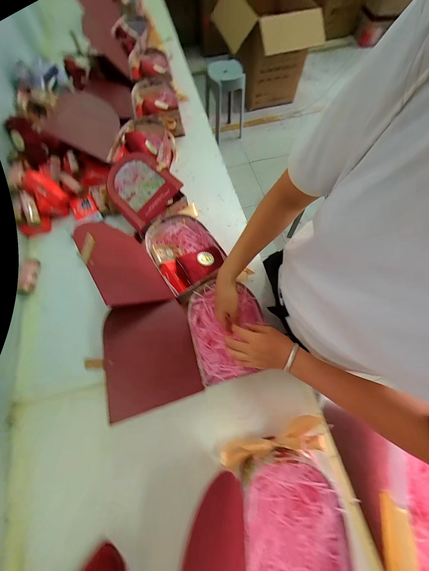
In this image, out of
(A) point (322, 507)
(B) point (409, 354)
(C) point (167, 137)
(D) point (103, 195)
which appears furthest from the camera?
(C) point (167, 137)

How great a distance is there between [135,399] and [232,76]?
2.033m

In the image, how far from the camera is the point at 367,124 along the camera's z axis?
17.9 cm

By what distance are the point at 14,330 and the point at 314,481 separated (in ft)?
2.492

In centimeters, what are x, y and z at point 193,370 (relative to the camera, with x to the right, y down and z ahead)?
(-4.4, 17.8, 41.5)

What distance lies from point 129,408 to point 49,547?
0.363 m

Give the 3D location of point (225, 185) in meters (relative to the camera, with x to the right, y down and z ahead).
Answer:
(0.037, -0.344, 0.687)

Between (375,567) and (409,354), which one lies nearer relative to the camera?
(409,354)

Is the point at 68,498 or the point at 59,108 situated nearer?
the point at 68,498

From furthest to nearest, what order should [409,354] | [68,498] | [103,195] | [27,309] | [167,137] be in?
[167,137], [103,195], [27,309], [68,498], [409,354]

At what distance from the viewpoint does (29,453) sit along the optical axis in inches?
17.41

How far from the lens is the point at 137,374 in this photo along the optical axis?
371 millimetres

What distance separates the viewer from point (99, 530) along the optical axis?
397 millimetres

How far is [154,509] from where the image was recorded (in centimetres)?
41.9

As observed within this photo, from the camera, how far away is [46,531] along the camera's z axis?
401mm

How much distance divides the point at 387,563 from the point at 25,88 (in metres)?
1.741

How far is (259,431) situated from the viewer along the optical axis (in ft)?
1.476

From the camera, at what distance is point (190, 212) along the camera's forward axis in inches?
23.81

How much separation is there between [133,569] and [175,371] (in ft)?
1.167

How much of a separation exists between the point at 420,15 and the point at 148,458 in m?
0.736

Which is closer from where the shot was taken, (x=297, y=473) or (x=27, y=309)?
(x=297, y=473)

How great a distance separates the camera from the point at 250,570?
32.0 centimetres

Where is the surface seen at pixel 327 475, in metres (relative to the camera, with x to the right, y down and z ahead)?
(0.236, 0.396, 0.415)
